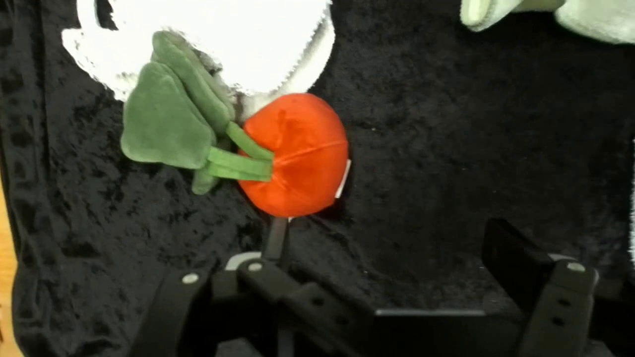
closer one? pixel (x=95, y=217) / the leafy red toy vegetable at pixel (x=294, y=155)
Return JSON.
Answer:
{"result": "leafy red toy vegetable at pixel (x=294, y=155)"}
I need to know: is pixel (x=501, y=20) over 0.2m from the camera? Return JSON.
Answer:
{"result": true}
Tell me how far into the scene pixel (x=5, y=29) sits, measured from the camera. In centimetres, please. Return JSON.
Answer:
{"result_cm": 32.0}
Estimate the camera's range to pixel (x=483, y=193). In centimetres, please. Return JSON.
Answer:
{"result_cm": 27.2}
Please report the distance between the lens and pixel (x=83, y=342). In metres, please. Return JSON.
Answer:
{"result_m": 0.370}
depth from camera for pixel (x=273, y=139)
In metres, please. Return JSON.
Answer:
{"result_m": 0.222}
